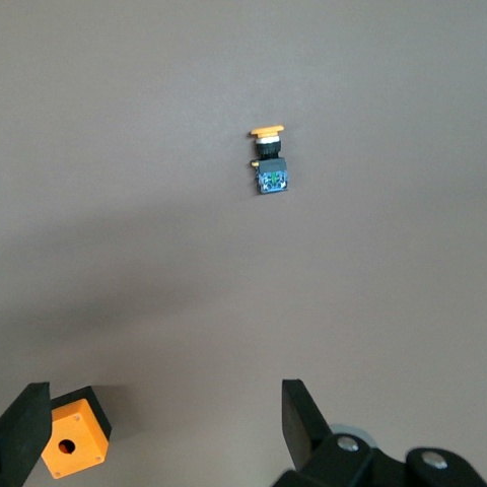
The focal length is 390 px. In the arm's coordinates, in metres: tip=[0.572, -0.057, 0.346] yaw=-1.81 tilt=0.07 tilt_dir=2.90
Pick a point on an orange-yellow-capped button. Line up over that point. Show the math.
Orange-yellow-capped button: pixel (271, 162)
Going straight down, the gripper lands at: (180, 240)
Offset right in the picture ≈ 0.108 m
Offset up in the picture ≈ 0.097 m
Picture right, in the arm's axes = (cos(yaw), sin(yaw)) = (cos(-1.81), sin(-1.81)) = (-0.237, -0.972)
Picture up, in the arm's axes = (-sin(yaw), cos(yaw)) = (0.972, -0.237)
Move = offset right × picture right + offset up × picture up = 0.108 × (-0.237, -0.972) + 0.097 × (0.972, -0.237) = (0.069, -0.128) m
Target = tip + move = (0.572, -0.057) + (0.069, -0.128) = (0.641, -0.185) m
Length of the move = √(0.069² + (-0.128)²) = 0.145 m
Lined up before the move (within 0.02 m)? 0.145 ≥ 0.02, so no
